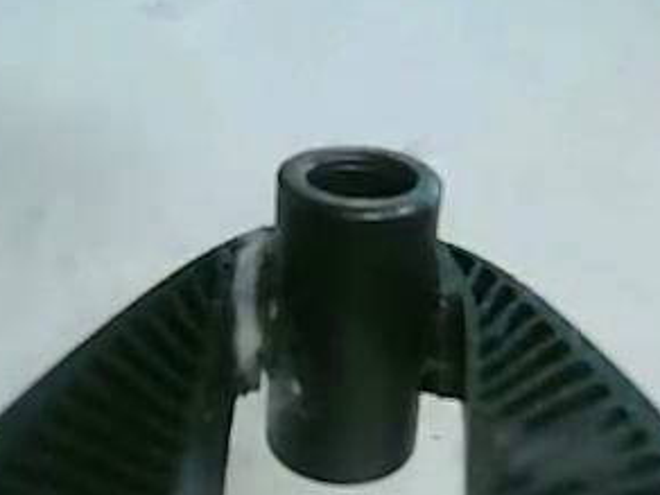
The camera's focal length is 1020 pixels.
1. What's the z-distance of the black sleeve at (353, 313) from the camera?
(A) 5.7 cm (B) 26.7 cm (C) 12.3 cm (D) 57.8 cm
C
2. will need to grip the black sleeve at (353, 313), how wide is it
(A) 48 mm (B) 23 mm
B
